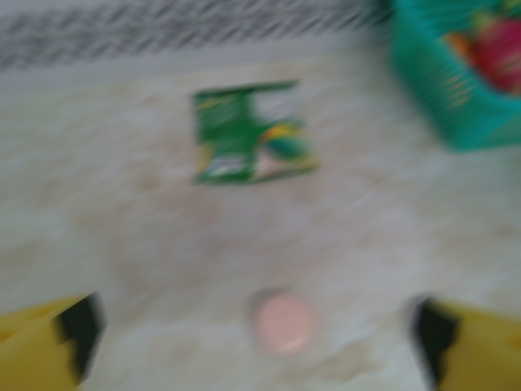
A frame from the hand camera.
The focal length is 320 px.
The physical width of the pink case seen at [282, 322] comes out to 5 centimeters.
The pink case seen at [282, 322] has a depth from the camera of 26 centimeters.
